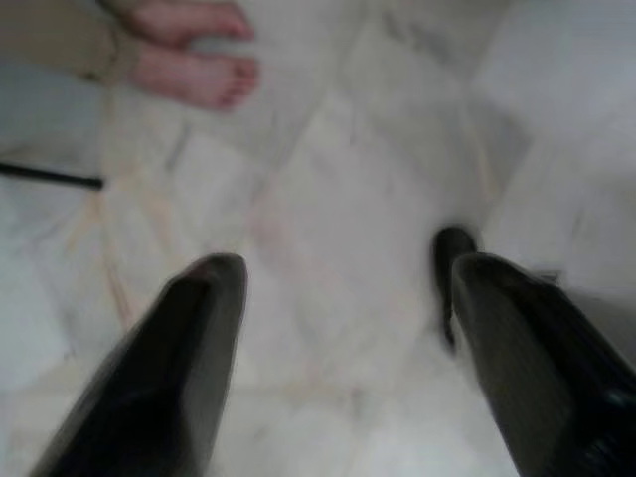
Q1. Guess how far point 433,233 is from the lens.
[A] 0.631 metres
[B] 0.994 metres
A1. A

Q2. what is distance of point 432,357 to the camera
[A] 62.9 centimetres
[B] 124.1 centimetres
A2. A

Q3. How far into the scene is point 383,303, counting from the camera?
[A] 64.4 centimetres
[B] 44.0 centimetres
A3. A

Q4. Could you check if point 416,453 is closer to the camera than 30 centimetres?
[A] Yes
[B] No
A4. B

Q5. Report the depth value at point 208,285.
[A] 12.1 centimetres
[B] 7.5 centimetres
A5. B

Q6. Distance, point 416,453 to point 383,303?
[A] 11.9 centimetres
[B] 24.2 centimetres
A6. B

